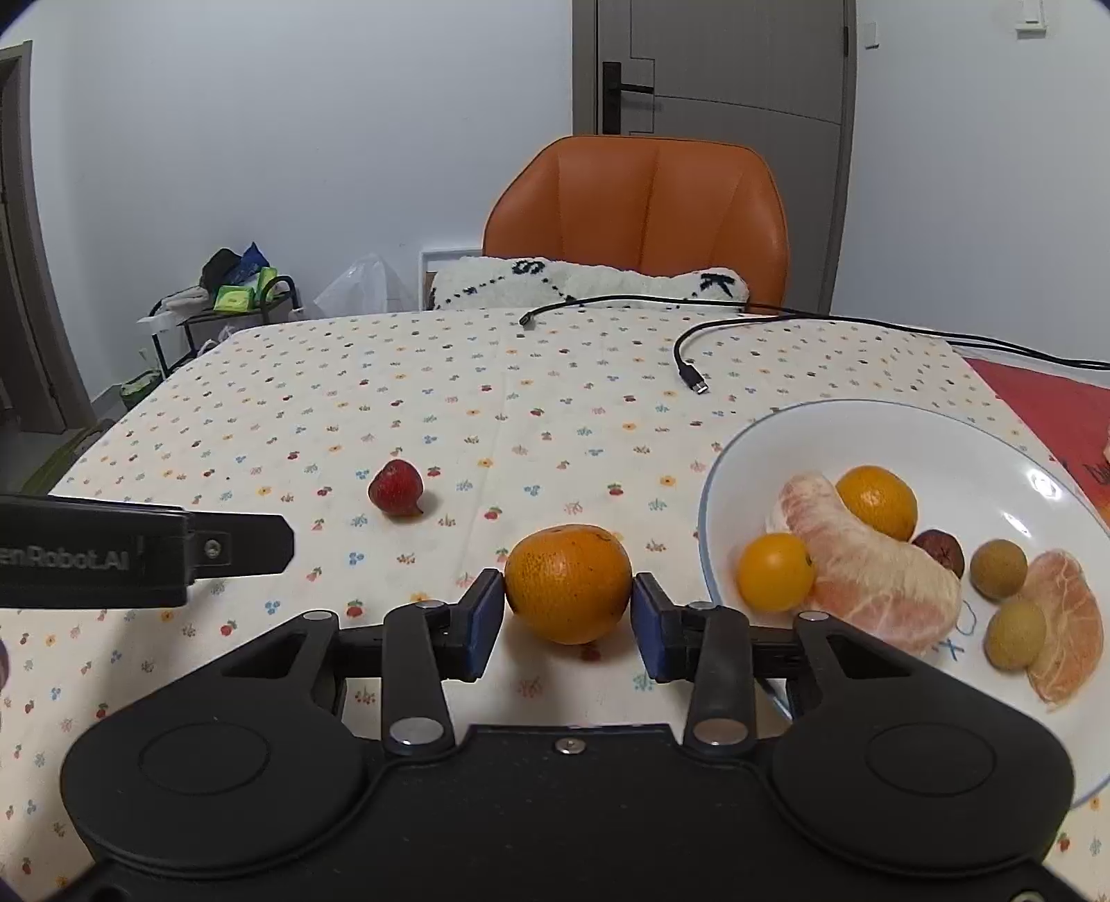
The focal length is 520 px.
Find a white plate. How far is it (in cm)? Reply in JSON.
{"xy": [977, 490], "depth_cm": 19.5}
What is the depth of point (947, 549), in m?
0.158
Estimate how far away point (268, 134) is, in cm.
129.5
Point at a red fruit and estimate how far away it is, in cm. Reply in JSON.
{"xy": [395, 490], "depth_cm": 21.1}
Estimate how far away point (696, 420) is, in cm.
28.4
